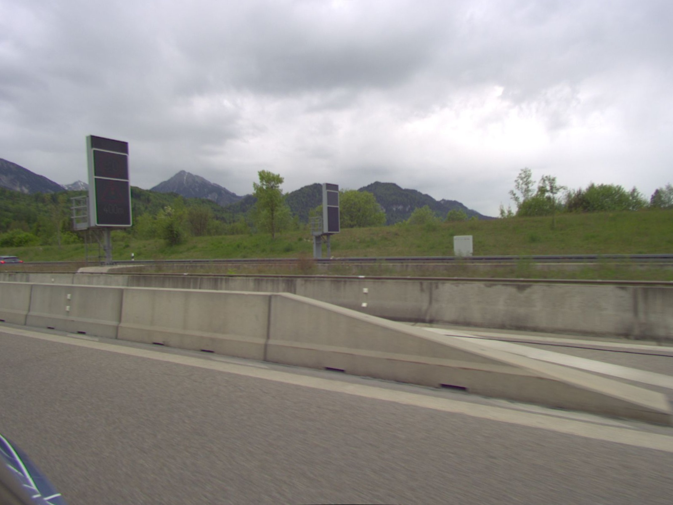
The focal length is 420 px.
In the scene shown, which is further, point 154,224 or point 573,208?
point 154,224

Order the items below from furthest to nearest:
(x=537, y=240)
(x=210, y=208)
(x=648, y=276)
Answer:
1. (x=210, y=208)
2. (x=537, y=240)
3. (x=648, y=276)

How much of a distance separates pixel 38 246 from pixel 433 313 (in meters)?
80.8

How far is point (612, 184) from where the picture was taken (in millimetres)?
40252

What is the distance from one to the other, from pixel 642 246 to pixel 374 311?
22.4 m

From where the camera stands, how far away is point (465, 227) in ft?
116

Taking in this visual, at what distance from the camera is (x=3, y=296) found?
33.4ft

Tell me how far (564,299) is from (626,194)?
4041cm

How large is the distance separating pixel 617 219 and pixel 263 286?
30.1 meters

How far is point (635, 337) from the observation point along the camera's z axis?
21.2 ft

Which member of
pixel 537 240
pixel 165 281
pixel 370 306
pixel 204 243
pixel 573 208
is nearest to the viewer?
pixel 370 306

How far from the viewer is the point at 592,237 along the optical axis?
88.4ft

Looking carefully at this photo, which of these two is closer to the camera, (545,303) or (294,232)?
(545,303)

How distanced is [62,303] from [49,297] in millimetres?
540

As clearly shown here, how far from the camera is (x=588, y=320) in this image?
22.8ft

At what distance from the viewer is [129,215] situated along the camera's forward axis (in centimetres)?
1671

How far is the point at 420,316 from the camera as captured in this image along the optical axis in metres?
8.42

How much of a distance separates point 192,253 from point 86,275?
28.5 m

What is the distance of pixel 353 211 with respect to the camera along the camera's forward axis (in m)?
47.5

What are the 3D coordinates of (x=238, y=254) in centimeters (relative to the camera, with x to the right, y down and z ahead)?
(-913, 17, 3951)

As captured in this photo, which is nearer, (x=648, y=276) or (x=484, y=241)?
(x=648, y=276)

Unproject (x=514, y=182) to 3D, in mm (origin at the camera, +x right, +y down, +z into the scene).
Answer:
(19658, -7431, 45525)

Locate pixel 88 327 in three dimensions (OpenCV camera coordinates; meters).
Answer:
(-4.66, 1.37, 8.08)
